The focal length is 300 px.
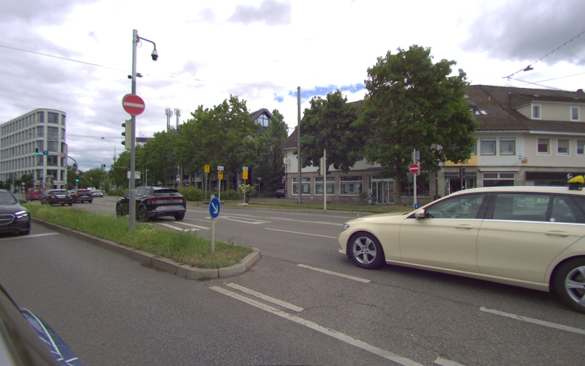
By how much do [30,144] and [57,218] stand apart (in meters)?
84.7

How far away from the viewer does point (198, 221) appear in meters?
14.0

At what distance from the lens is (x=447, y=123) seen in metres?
22.7

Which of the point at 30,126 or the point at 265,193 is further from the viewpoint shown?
the point at 30,126

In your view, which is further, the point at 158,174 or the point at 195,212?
the point at 158,174

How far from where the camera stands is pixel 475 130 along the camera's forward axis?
67.1 ft

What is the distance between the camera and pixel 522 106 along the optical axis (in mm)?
28533

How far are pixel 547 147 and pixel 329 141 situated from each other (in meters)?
20.3

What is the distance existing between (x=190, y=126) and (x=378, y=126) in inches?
1290

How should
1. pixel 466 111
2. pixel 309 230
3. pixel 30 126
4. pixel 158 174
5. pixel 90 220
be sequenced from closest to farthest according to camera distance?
pixel 309 230
pixel 90 220
pixel 466 111
pixel 158 174
pixel 30 126

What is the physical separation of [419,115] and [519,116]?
1231cm

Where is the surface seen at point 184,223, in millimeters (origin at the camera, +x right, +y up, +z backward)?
(-4442, -1729, -13009)

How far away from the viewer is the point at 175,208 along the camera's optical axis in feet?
38.4

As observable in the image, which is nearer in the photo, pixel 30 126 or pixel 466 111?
pixel 466 111

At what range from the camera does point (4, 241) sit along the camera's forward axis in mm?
8817

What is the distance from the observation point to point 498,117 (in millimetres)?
27913

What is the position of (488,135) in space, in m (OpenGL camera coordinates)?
(18.03, 4.03, -27.31)

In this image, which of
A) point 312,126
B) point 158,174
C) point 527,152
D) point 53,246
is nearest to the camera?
point 53,246

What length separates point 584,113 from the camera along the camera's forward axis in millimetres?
28300

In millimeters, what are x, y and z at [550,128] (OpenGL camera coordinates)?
(23103, 4574, -26750)

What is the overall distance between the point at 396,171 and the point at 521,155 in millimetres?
13503

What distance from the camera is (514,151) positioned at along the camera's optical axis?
2716cm

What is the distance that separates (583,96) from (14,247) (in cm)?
4862
